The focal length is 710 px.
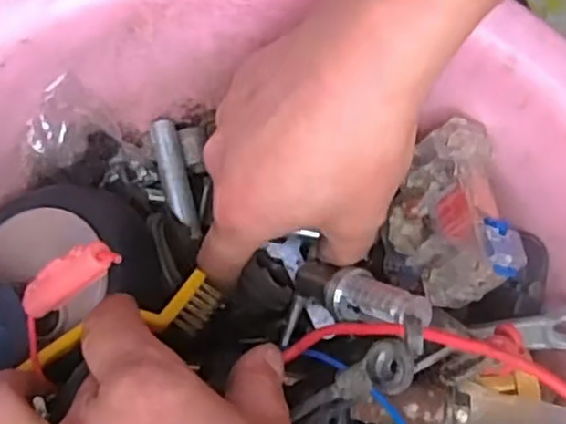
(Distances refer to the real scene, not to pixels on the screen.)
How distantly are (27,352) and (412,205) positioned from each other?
0.187 m

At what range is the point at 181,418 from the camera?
187 mm

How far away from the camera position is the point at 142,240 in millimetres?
333

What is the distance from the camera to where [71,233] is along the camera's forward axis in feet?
1.046

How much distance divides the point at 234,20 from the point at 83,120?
87 millimetres

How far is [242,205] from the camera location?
28.2 centimetres

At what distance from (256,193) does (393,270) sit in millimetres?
102

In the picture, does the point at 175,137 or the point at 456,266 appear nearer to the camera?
the point at 456,266

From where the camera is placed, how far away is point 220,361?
1.183 feet

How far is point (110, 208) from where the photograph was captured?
13.22 inches

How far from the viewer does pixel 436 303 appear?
1.063 ft

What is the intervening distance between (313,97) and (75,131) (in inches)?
5.55

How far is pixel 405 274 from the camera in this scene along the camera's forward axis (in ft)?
1.121

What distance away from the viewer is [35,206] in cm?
32.8

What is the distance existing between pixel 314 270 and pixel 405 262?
44 millimetres

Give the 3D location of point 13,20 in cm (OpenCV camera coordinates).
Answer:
(-11.0, -7.8, 28.9)

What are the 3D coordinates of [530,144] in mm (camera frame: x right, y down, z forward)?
(110, -30, 323)

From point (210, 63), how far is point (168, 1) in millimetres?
51

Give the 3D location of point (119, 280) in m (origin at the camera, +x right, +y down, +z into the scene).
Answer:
(-0.072, 0.030, 0.309)
